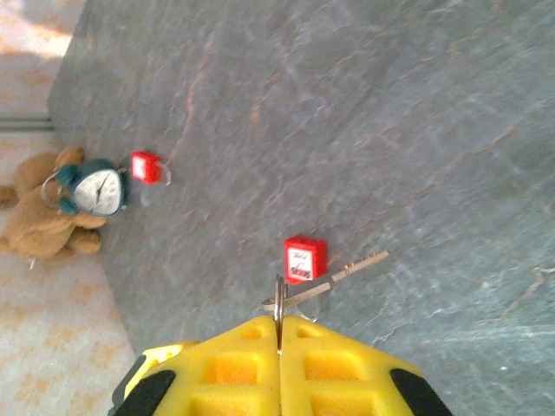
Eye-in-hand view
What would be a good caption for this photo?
A yellow gripper reaches toward keys on a grey surface.
Say the depth of the spot at pixel (60,394). [centimeters] Format: JSON
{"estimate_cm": 65}
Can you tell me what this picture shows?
A yellow gripper reaches over a grey stone-like surface with two small red objects with rings and some keys, while a teal alarm clock and a brown teddy bear sit near the edge.
Which one's further back, the spot at pixel (106,234) or the red padlock at (305,258)? Format: JSON
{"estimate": "spot at pixel (106,234)"}
Depth ordering question: the spot at pixel (426,295) in front of the spot at pixel (152,209) relative to the camera? Format: JSON
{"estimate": true}
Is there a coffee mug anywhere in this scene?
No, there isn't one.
